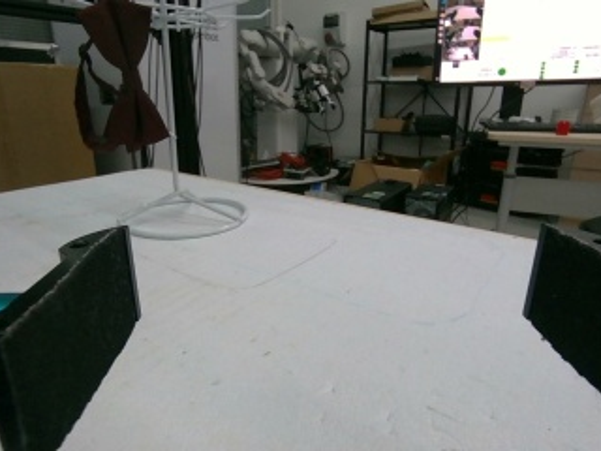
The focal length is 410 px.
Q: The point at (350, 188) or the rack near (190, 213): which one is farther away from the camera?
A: Farther: the point at (350, 188)
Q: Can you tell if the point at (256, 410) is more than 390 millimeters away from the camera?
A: Nope
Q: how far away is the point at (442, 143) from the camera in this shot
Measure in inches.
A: It's about 120.6 inches away.
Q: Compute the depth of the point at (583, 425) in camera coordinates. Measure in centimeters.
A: Roughly 17.5 centimeters from the viewpoint.
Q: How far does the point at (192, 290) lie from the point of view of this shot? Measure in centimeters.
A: The point at (192, 290) sits about 28.7 centimeters away.
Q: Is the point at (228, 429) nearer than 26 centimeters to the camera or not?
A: Yep
